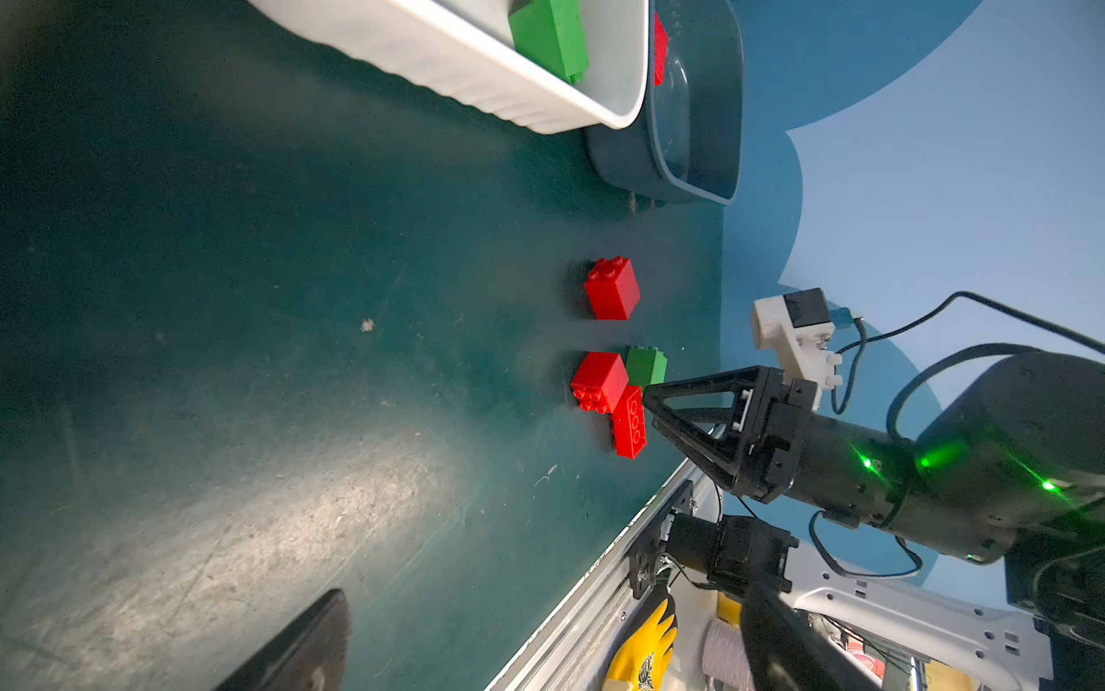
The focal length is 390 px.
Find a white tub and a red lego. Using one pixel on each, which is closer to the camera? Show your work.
White tub: pixel (443, 44), depth ≈ 14.6 cm
Red lego: pixel (612, 289), depth ≈ 32.2 cm
Compare the depths: 14.6 < 32.2
Answer: white tub
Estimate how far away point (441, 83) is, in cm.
18.6
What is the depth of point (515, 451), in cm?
28.7
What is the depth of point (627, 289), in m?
0.332
